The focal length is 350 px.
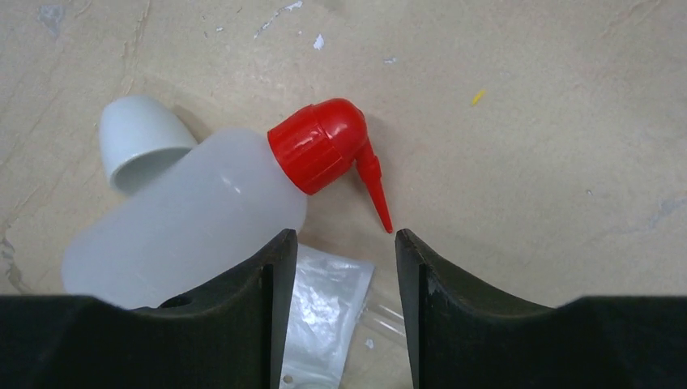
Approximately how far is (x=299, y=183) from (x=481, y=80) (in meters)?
0.101

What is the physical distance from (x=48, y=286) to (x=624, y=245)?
1.096ft

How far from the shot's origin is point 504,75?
6.57 inches

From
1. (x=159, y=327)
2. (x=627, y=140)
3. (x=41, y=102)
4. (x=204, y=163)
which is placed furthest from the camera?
(x=41, y=102)

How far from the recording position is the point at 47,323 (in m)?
0.033

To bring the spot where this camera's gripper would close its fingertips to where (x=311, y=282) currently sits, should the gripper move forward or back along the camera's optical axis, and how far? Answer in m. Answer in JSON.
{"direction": "forward", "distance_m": 0.042}

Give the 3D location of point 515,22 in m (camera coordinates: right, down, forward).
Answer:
(0.078, -0.083, 0.162)

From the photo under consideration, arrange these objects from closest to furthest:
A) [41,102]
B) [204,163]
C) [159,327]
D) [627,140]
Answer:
[159,327] → [204,163] → [627,140] → [41,102]

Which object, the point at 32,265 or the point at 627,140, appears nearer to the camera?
the point at 627,140

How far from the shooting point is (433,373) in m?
0.083

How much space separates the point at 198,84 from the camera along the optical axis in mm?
187

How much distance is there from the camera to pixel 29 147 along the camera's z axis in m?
0.205

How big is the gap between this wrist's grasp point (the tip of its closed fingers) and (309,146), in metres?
0.041

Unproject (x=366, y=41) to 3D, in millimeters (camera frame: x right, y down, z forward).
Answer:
(8, -78, 172)

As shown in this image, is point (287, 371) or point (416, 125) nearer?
point (416, 125)

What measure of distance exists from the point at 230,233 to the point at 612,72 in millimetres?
189

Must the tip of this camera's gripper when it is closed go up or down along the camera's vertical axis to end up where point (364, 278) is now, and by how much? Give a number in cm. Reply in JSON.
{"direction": "down", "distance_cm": 2.7}

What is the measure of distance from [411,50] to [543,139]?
77mm

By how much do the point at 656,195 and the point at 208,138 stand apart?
0.690 feet

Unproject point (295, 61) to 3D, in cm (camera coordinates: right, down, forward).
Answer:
(-2.8, -7.1, 17.8)

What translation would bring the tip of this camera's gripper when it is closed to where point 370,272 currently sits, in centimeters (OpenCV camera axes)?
(1.3, 2.3, 3.8)

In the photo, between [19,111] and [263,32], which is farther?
[19,111]

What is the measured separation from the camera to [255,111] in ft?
0.607

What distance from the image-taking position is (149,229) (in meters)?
0.147

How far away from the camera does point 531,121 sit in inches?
6.64

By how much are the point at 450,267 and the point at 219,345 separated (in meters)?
0.066

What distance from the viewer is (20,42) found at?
0.195m
